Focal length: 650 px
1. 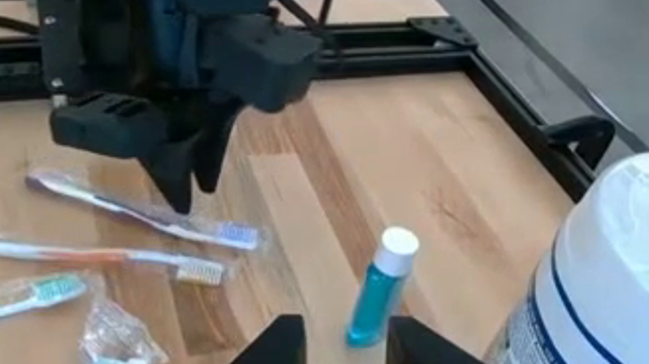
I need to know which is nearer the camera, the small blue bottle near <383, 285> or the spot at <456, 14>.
small blue bottle near <383, 285>
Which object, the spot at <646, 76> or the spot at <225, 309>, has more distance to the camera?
spot at <646, 76>
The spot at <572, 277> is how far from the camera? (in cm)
23.8
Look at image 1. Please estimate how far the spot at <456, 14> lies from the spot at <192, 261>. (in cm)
266.8
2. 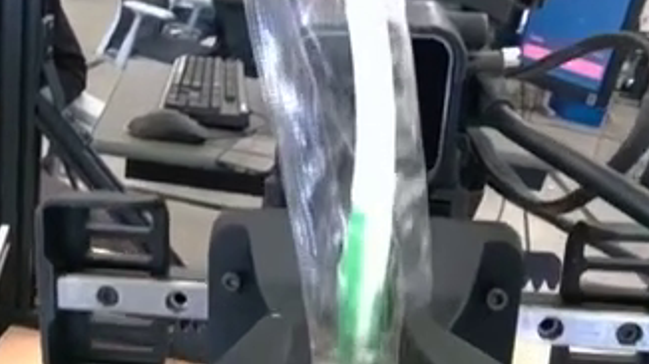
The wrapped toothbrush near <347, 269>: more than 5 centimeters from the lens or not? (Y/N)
Y
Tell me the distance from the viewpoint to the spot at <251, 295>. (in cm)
16.6
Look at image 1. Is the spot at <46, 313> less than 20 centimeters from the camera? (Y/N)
N
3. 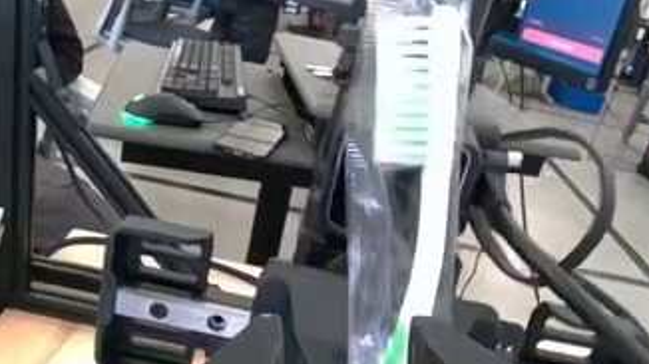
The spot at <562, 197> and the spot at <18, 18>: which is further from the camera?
spot at <562, 197>
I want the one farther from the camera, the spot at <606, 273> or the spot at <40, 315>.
spot at <606, 273>
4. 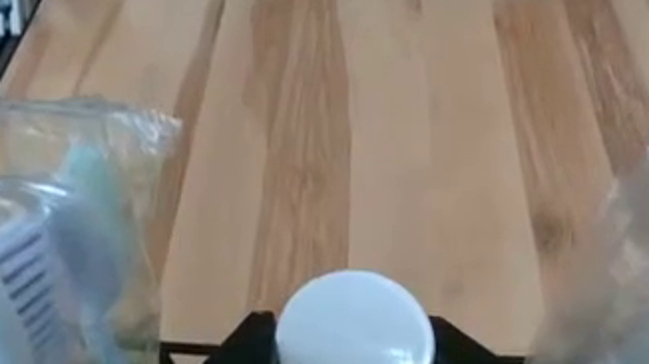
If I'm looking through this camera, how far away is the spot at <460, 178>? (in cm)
33.7
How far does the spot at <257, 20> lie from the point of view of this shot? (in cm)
43.8
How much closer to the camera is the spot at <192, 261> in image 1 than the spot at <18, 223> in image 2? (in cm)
11.8
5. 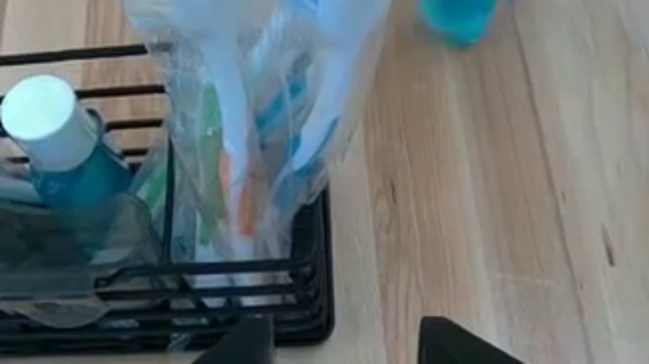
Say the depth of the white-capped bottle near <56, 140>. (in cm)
18.9
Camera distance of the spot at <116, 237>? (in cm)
18.5
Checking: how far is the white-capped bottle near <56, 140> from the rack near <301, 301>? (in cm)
9.1
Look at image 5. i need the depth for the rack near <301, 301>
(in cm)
21.0
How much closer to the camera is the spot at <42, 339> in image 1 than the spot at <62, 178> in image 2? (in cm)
22.1
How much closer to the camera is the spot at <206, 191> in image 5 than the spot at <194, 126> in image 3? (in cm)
83.1
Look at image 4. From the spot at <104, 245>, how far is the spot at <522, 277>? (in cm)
22.8
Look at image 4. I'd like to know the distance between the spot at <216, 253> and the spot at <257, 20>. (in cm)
18.8
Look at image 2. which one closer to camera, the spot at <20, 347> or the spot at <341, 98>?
spot at <341, 98>
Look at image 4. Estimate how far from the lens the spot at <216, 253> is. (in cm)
31.5
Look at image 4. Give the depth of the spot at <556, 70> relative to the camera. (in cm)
38.5
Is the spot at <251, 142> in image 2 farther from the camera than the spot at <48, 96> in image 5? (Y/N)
Y
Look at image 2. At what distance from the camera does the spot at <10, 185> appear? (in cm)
55.2
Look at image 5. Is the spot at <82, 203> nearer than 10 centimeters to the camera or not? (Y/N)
N
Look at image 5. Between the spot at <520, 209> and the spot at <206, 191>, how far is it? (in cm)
16.0
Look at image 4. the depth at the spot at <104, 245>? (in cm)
10.8
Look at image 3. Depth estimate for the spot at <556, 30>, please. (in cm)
92.4
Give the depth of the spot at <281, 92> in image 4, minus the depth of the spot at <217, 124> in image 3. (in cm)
-63.6
